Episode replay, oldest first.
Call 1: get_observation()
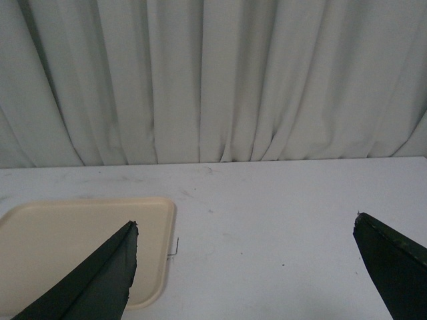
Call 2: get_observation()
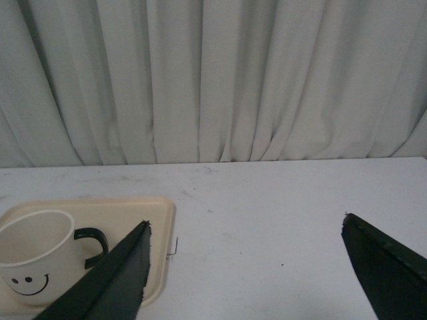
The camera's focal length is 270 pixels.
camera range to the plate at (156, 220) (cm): 47.9
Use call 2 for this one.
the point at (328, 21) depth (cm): 46.6
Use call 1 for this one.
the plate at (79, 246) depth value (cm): 42.9
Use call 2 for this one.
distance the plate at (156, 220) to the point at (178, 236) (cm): 6.0
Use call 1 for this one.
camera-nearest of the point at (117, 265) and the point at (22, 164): point at (117, 265)
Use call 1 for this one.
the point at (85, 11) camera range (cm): 44.2
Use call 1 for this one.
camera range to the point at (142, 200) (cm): 51.9
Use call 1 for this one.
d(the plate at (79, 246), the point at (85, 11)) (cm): 39.1
